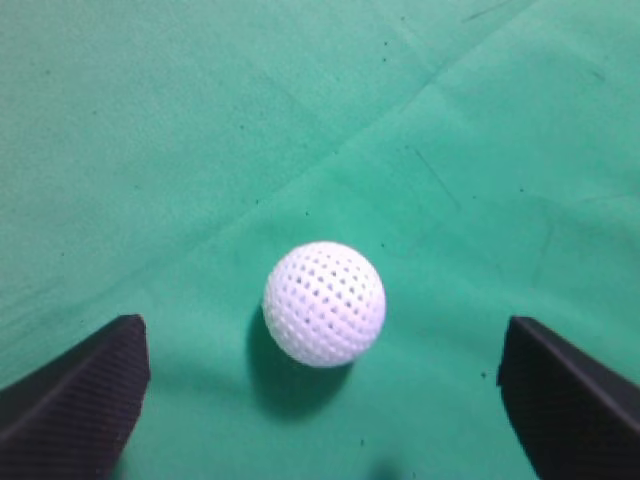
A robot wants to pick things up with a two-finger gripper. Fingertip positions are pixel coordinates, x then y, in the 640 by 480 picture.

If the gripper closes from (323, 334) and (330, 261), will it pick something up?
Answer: No

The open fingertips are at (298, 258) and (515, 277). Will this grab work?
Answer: No

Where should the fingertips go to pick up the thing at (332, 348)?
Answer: [[261, 365], [370, 230]]

